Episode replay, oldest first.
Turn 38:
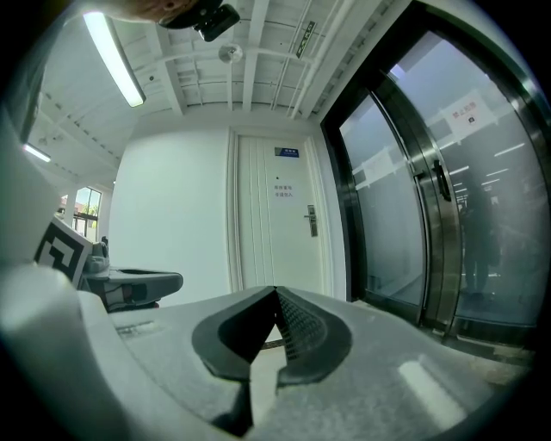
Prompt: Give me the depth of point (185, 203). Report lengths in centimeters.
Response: 102.2 cm

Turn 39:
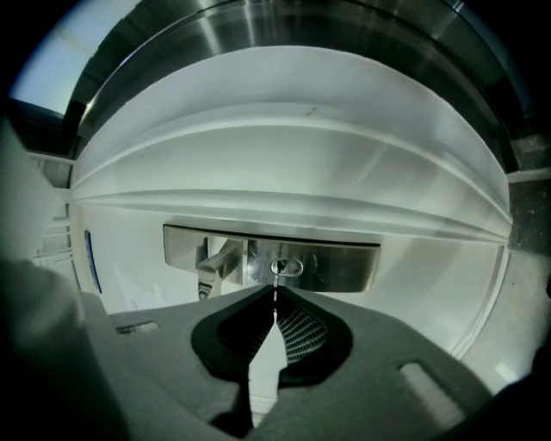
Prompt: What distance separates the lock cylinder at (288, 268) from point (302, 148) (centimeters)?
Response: 13.0 cm

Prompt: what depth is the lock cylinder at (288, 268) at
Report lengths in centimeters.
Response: 15.1 cm

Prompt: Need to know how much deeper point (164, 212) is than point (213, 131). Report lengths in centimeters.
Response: 4.2 cm

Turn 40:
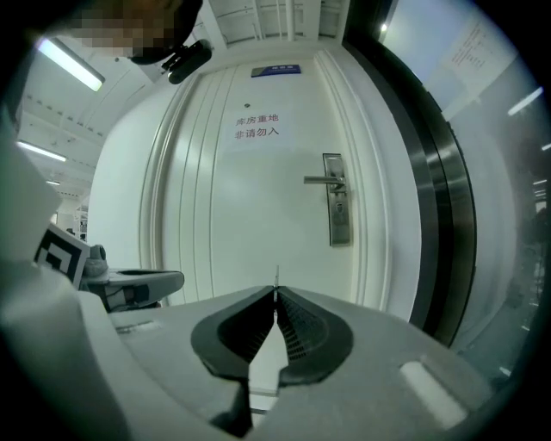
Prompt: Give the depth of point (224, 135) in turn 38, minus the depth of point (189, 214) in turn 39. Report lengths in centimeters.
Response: 105.5 cm

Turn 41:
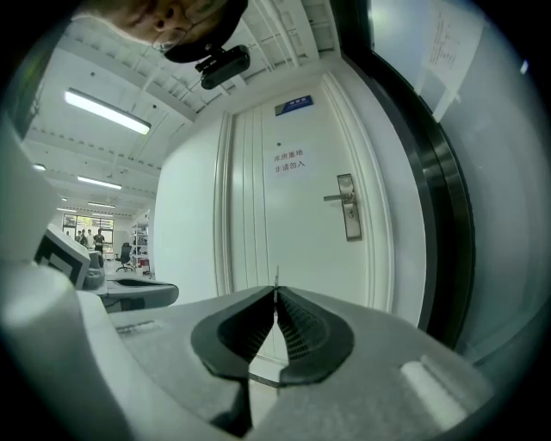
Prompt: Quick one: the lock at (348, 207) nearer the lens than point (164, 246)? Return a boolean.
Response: true

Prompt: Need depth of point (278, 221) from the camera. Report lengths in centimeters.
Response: 71.3 cm

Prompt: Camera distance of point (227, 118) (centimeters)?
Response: 97.1 cm

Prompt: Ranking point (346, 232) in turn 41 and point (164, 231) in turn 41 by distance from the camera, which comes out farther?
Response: point (164, 231) in turn 41

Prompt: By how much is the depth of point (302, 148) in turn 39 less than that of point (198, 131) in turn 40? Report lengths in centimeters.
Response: 39.1 cm

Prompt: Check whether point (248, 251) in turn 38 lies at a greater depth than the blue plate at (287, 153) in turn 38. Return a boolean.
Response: false

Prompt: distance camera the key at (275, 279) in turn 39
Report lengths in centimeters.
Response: 15.4 cm

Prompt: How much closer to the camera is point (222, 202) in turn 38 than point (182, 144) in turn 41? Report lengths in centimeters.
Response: 19.5 cm

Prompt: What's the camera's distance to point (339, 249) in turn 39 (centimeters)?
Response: 14.3 cm

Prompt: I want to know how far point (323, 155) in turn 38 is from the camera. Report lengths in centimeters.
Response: 144.1 cm

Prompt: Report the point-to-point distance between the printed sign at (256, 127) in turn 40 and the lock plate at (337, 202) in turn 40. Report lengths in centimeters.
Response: 44.1 cm

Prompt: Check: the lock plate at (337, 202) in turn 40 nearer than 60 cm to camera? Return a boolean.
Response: true

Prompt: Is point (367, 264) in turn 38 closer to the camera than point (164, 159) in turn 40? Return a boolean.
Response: false

